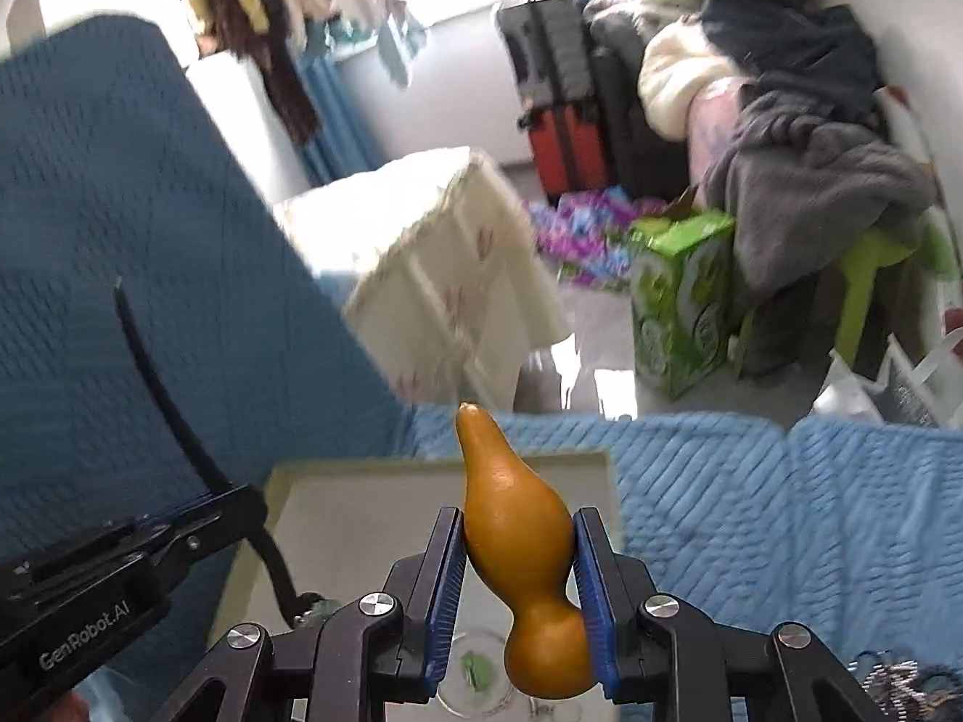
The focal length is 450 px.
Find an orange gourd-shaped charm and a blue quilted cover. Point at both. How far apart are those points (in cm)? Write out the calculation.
Orange gourd-shaped charm: at (517, 546), depth ≈ 10.2 cm
Blue quilted cover: at (879, 524), depth ≈ 24.1 cm
Gap in the image plane ≈ 27.9 cm
Depth gap = 24.1 − 10.2 = 13.9 cm
Total distance = √(gap in the image plane² + depth gap²) = √(27.9² + 13.9²) = 31.2 cm
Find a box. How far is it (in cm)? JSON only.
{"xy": [588, 474], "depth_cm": 23.2}
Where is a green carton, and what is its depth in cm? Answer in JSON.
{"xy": [683, 292], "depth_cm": 70.7}
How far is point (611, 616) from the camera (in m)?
0.07
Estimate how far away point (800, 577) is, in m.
0.24
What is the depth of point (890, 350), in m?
0.48
